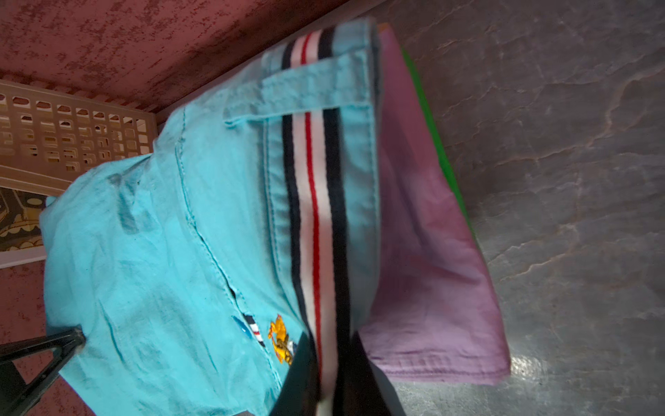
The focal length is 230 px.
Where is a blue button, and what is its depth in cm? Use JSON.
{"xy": [241, 324], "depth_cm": 16.4}
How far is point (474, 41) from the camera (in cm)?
23.0
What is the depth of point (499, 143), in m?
0.228
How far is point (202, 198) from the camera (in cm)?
11.4
